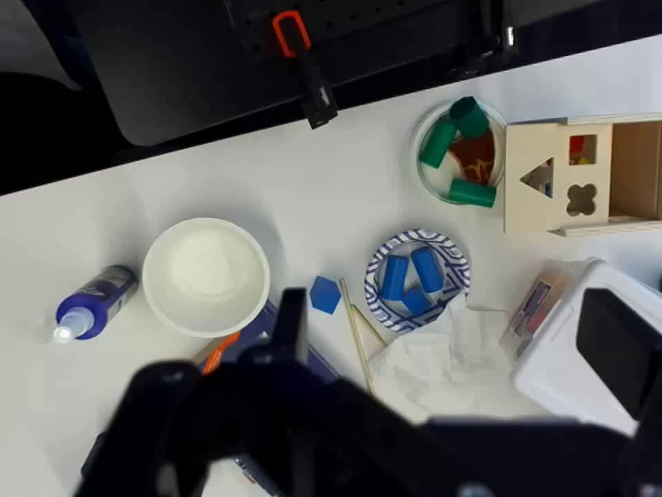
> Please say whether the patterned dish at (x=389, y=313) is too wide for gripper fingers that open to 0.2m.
No
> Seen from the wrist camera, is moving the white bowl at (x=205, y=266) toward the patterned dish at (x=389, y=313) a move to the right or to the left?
right
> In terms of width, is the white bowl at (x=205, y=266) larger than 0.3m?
No
